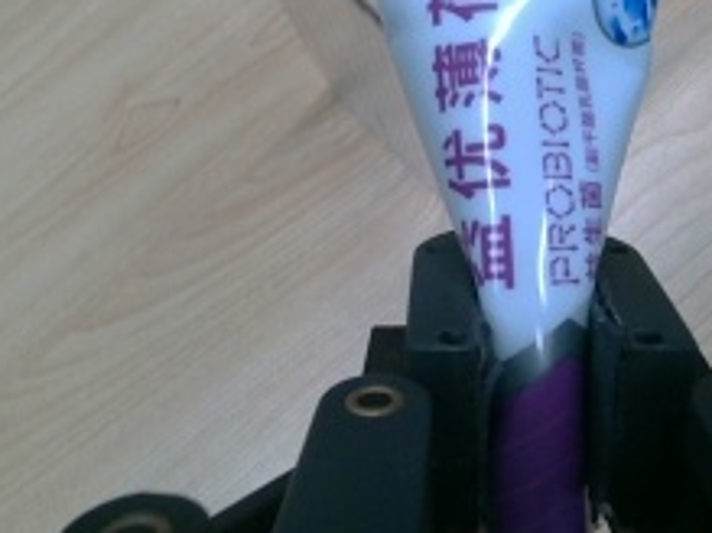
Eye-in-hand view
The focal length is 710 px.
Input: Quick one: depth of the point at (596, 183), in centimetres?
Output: 8.2
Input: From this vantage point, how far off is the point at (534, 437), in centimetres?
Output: 8.4
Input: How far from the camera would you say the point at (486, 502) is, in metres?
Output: 0.084
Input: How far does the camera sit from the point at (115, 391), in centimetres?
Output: 26.1
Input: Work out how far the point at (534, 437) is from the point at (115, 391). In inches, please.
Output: 8.1
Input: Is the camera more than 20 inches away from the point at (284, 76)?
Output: no
